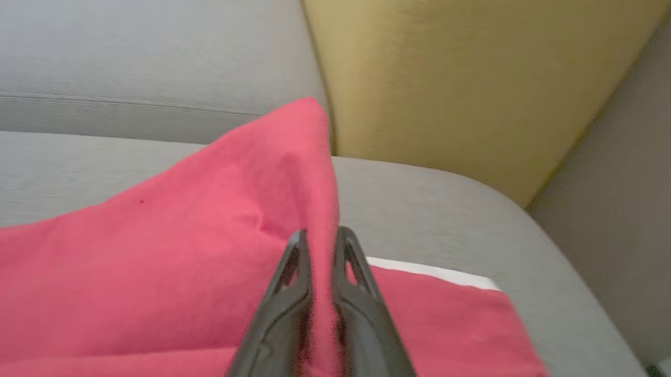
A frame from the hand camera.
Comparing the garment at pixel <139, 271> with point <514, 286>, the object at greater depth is point <514, 286>.
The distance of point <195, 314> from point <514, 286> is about 236 mm.
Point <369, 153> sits 478 mm from the camera.
